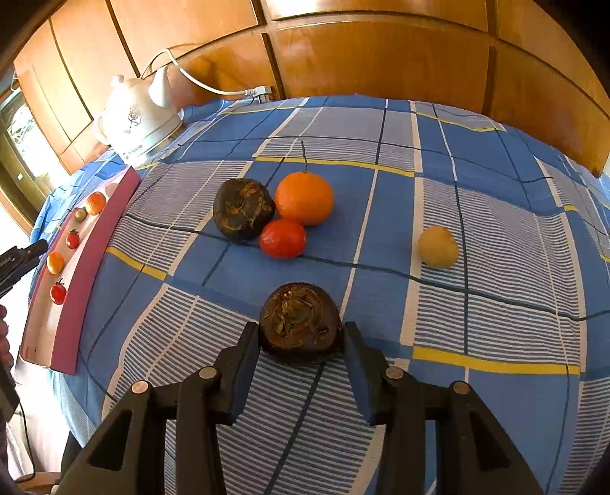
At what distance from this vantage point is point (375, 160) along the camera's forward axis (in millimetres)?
202

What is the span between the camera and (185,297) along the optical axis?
0.502 ft

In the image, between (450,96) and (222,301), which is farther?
(450,96)

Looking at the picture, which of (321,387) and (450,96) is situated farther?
(450,96)

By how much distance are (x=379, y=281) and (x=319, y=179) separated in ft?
0.258

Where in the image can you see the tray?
(92, 267)

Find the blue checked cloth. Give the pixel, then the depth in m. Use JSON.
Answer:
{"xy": [496, 305], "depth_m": 0.111}

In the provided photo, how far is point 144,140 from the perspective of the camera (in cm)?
31.1

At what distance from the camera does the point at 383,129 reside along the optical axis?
0.234 m

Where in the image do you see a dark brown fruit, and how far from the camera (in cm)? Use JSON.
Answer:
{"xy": [300, 324], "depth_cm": 11.0}

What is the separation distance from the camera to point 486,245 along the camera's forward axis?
0.136 m

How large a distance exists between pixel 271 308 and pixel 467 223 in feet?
0.524

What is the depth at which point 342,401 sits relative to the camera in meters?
0.102

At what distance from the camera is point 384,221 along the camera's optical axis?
0.163 m

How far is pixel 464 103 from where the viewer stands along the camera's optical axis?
0.256 metres

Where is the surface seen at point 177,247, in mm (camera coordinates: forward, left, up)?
(184, 106, 16)

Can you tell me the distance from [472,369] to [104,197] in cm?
48.0

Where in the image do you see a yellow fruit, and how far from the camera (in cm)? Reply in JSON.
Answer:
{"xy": [437, 246], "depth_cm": 12.3}

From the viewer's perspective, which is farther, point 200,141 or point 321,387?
point 200,141

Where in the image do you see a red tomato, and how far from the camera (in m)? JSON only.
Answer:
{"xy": [283, 239], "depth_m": 0.146}

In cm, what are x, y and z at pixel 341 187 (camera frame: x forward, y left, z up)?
(18.9, -3.5, 6.6)

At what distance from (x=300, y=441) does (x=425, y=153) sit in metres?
0.263
